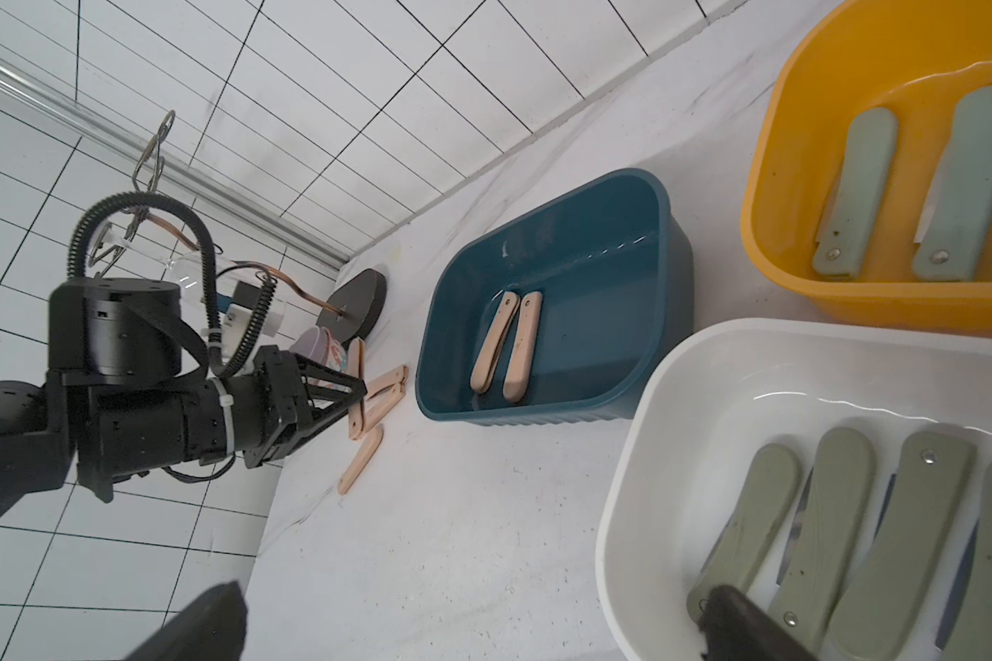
Along its longest axis, how long is the olive knives? I need it in cm. Tell me briefly.
=> Somewhere around 9.9 cm.
